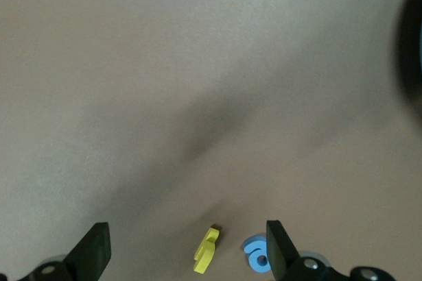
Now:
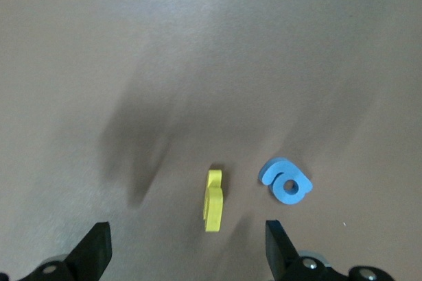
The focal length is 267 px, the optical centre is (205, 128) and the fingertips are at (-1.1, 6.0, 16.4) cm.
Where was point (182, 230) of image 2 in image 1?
[176, 261]
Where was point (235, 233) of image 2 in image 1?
out of view
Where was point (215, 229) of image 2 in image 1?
[201, 272]
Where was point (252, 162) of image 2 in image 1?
[242, 233]
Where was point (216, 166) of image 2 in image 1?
[216, 227]
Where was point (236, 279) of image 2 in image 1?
out of view
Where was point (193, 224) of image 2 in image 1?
[185, 259]
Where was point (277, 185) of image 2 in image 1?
[253, 256]
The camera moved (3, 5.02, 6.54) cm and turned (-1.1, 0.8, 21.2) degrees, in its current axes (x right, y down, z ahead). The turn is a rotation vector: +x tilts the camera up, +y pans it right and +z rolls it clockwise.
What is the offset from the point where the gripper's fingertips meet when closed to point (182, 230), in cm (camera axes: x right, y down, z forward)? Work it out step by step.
Same point in image 1: (176, 261)
Lens distortion: small
With the camera's turn undone = (176, 261) rotated by (1.1, -0.8, -21.2) degrees = (221, 257)
Shift in x = 221 - 182 = 39 px
Pixels from centre = 221 - 205 = 16 px
Depth = (focal length * move right - pixels from centre * move ahead) / shift = (267 * 3 - 16 * 6.54) / 39 = (801 - 104.64) / 39 = 696.36 / 39 = 17.9 cm
Right of the camera = (x - centre x) * depth / focal length = (182 - 205) * 17.9 / 267 = -1.5 cm
Down from the camera = (y - centre y) * depth / focal length = (230 - 128) * 17.9 / 267 = 6.8 cm
Offset = (right, down, depth) - fingertips = (-1.5, 6.8, 17.9) - (-1.1, 6.0, 16.4) = (-0.4, 0.8, 1.5) cm
Between the fingers? maybe
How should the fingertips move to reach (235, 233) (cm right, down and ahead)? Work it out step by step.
Same point in image 1: out of view, so can't triangulate
Depth ≈ 18.5 cm
Right of the camera = (x - centre x) * depth / focal length = (235 - 205) * 18.5 / 267 = 2.1 cm
Down from the camera = (y - centre y) * depth / focal length = (233 - 128) * 18.5 / 267 = 7.3 cm
Offset = (right, down, depth) - fingertips = (2.1, 7.3, 18.5) - (-1.1, 6.0, 16.4) = (3.2, 1.3, 2.1) cm
Between the fingers? no
